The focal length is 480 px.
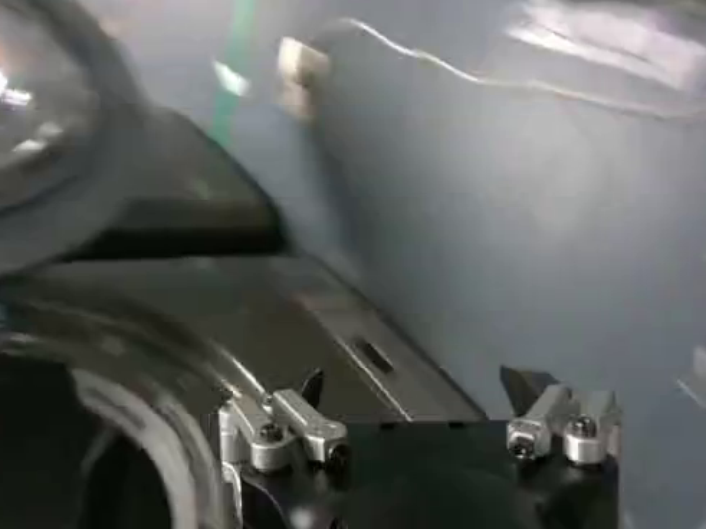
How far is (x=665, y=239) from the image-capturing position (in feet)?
1.010

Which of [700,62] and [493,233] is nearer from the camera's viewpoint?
[700,62]

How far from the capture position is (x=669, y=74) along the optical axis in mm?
305

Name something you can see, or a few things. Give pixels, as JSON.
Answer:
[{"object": "door", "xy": [6, 117]}]

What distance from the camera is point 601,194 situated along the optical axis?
13.39 inches

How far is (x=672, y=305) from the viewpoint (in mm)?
306

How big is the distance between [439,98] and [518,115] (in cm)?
9.2

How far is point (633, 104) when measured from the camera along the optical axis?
32.2 centimetres

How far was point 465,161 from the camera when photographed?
43.5cm

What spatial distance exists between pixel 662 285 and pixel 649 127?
111mm

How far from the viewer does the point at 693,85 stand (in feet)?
0.964

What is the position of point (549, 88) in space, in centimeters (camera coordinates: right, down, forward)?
(15.9, -14.2, 37.0)

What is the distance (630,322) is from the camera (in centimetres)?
32.6

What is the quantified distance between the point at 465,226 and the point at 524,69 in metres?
0.143

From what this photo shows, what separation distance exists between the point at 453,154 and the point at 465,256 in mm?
98

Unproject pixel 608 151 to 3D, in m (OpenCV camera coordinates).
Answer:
(0.189, -0.083, 0.335)
